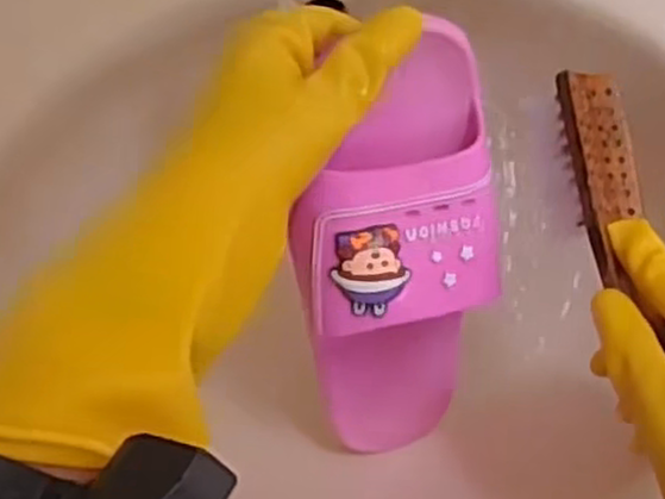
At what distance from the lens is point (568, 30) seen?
459 mm

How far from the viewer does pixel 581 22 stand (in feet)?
1.49

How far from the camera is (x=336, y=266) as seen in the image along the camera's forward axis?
388 mm

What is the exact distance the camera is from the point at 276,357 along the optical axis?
20.70 inches

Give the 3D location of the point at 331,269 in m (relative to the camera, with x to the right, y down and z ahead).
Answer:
(0.002, 0.010, 0.389)

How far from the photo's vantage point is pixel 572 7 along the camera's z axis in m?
0.46

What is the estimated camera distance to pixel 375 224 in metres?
0.39

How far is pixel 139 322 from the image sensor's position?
0.943ft

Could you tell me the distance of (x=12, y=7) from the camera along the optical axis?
1.573ft

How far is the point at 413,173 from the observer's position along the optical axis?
0.39 metres
